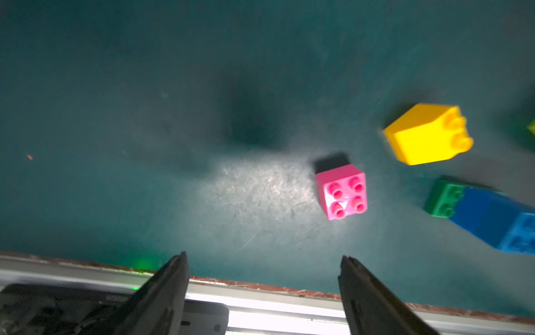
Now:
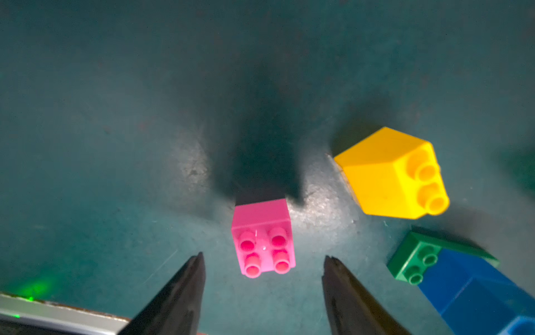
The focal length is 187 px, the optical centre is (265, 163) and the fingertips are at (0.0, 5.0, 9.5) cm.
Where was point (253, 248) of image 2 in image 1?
[341, 196]
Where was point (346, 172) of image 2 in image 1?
[394, 138]
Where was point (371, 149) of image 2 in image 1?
[413, 117]
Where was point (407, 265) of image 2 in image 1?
[441, 203]
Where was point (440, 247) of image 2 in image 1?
[464, 186]
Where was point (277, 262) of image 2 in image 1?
[357, 205]
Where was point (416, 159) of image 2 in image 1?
[449, 117]
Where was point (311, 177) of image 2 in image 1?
[367, 146]
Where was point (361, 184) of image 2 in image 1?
[409, 142]
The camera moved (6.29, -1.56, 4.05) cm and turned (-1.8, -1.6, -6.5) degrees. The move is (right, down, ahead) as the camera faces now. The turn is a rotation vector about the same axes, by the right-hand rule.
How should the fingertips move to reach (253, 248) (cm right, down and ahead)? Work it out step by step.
In image 1: (341, 196)
Lens distortion: small
Without the rotation = (341, 196) rotated by (1.8, 1.6, 6.5) degrees = (343, 199)
Disparity in x = 343 - 253 = 90 px
Pixels from centre = 343 - 265 = 78 px
Depth = (focal length * move right - pixels from centre * move ahead) / disparity = (187 * 6.29 - 78 * 4.05) / 90 = (1176.23 - 315.9) / 90 = 860.33 / 90 = 9.6 cm
Right of the camera ~ -0.6 cm
Down from the camera ~ 4.1 cm
From the fingertips = (right, down, depth) - fingertips = (-0.6, 4.1, 9.6) - (0.0, 5.0, 9.5) = (-0.6, -0.9, 0.1) cm
Between the fingers? yes
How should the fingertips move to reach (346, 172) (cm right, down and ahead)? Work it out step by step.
In image 1: (394, 138)
Lens distortion: small
Without the rotation = (394, 138) rotated by (1.8, 1.6, 6.5) degrees = (405, 147)
Disparity in x = 405 - 346 = 59 px
Pixels from centre = 405 - 265 = 140 px
Depth = (focal length * move right - pixels from centre * move ahead) / disparity = (187 * 6.29 - 140 * 4.05) / 59 = (1176.23 - 567) / 59 = 609.23 / 59 = 10.3 cm
Right of the camera = (x - centre x) * depth / focal length = (346 - 265) * 10.3 / 187 = 4.5 cm
Down from the camera = (y - centre y) * depth / focal length = (172 - 163) * 10.3 / 187 = 0.5 cm
From the fingertips = (right, down, depth) - fingertips = (4.5, 0.5, 10.3) - (0.0, 5.0, 9.5) = (4.5, -4.5, 0.8) cm
Between the fingers? no
